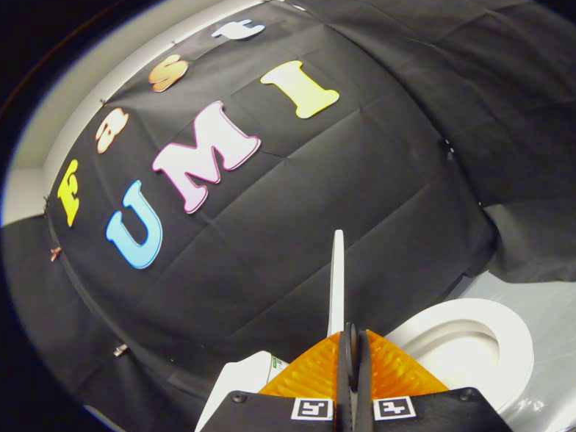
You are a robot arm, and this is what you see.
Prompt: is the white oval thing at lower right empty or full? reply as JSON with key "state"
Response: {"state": "empty"}

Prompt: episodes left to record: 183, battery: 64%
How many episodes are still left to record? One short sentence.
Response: There are 183 episodes left to record.

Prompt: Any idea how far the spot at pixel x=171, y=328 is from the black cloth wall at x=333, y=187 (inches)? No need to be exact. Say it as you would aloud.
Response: Thirty-five inches

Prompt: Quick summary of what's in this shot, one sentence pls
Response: A fisheye wrist-camera view shows a gripper with orange fingers and square markers near some white objects, in front of a black cloth with colorful letters on it.

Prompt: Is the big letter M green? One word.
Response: No

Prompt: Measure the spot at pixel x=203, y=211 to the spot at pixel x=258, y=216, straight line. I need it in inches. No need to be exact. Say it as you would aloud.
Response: Eight inches

